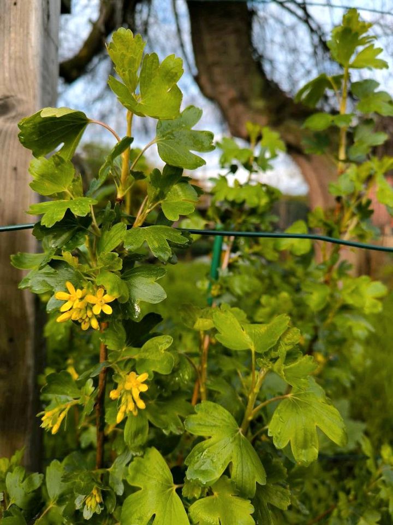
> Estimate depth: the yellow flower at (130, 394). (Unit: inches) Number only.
11.0
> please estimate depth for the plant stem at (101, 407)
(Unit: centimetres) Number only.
31.2
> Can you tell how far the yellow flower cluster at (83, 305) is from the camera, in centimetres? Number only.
26.9
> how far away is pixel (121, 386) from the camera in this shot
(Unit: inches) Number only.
11.0
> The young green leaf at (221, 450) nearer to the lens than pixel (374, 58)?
Yes
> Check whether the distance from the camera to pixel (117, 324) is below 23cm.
No
